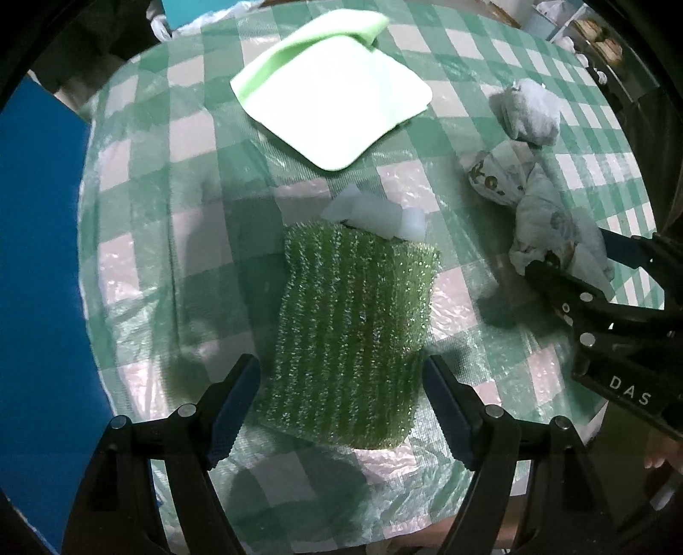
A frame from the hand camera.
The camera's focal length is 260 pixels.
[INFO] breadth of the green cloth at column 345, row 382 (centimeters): 6
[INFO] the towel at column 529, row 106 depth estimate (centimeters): 10
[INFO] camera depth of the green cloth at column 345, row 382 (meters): 0.10
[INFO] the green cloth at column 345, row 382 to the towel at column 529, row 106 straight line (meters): 0.19
